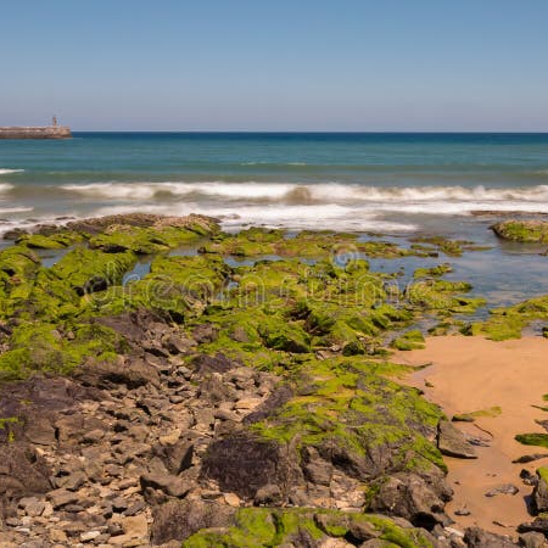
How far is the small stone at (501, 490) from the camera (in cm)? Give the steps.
Opposite edges: (484, 493), (518, 491)
Real span ≈ 35.1 cm
Apparent span = √((518 − 484)² + (493 − 491)²) = 34 px
Focal length ≈ 680 px
Distance = focal length × real span / apparent span = 680 × 35.1 / 34 = 702.0 cm
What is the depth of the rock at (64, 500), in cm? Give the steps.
Opposite edges: (49, 503), (78, 493)
Real span ≈ 27.7 cm
Apparent span = √((78 − 49)² + (503 − 493)²) = 31 px
Distance = focal length × real span / apparent span = 680 × 27.7 / 31 = 607.6 cm
